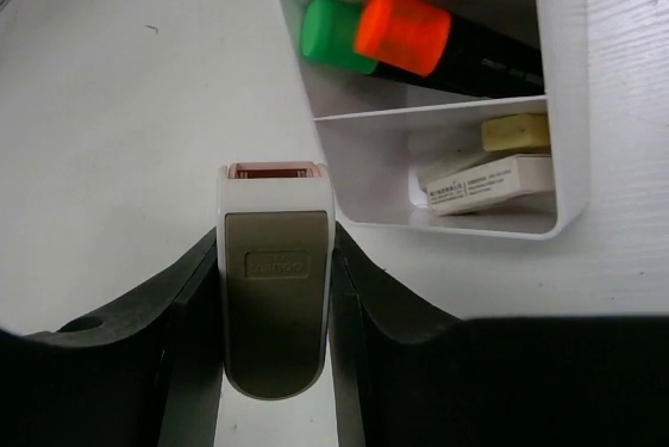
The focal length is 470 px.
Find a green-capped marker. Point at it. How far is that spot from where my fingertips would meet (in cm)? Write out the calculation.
Where the fingertips would meet: at (279, 232), depth ≈ 14.9 cm
Green-capped marker: at (330, 24), depth ≈ 18.6 cm
Ahead = object depth - fingertip depth = 18.6 - 14.9 = 3.7 cm
Right of the fingertips ≈ 1.9 cm
Down from the fingertips ≈ -7.7 cm
Straight-line distance = √(ahead² + right² + down²) = √(3.7² + 1.9² + (-7.7)²) = 8.8 cm
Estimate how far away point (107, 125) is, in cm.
48.2
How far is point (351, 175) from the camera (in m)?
0.223
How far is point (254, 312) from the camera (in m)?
0.118
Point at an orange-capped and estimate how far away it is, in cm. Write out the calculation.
Location: (404, 31)
Edges: (361, 17), (444, 46)
Span in pixels = √((444 - 361)² + (46 - 17)²) = 88 px
Real span ≈ 3.5 cm
Distance = focal length × real span / span in pixels = 470 × 3.5 / 88 = 18.7 cm
